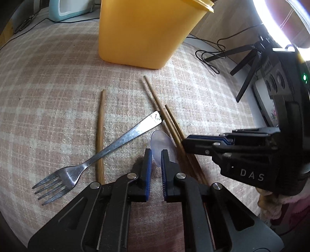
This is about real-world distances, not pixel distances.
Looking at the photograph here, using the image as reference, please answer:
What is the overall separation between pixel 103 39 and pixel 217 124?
0.753ft

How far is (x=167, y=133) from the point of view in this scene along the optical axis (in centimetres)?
14.9

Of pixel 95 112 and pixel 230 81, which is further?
pixel 230 81

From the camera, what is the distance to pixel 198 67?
250mm

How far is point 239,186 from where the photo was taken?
164 millimetres

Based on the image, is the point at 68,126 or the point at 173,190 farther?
the point at 68,126

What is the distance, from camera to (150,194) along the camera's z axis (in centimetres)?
11.2

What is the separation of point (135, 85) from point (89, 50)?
0.370 ft

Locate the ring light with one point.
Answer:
(281, 21)

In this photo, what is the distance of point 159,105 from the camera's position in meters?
0.158

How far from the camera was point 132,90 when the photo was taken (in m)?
0.155

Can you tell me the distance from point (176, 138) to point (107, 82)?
11.6 cm

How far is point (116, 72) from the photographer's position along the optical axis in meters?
0.156

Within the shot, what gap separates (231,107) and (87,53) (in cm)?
31.6

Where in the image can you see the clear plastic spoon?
[161, 143]

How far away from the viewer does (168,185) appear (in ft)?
0.233

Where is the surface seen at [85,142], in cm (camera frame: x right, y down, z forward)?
(-7.3, 2.0, 10.9)

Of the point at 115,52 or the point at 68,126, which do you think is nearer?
the point at 68,126

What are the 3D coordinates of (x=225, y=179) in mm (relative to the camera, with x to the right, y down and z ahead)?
(116, 95, 157)
